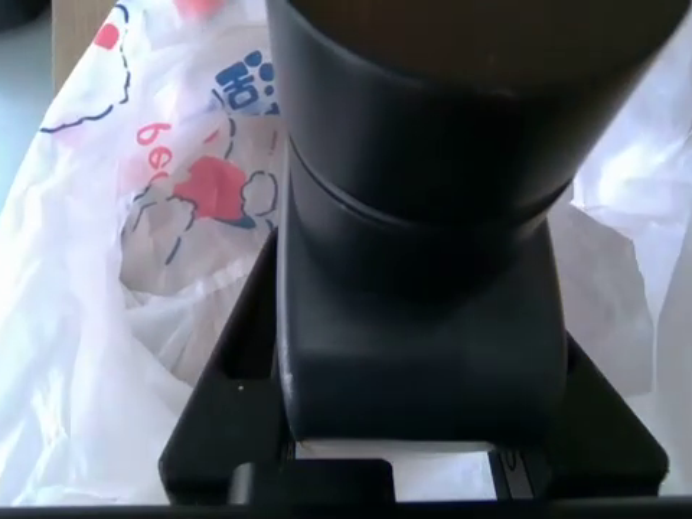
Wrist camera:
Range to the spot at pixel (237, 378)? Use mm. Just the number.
83
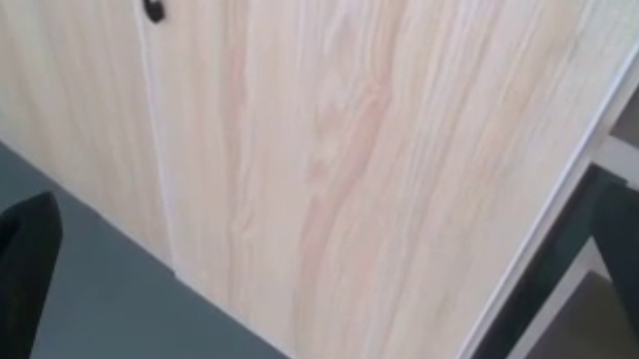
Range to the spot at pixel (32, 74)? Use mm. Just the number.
930
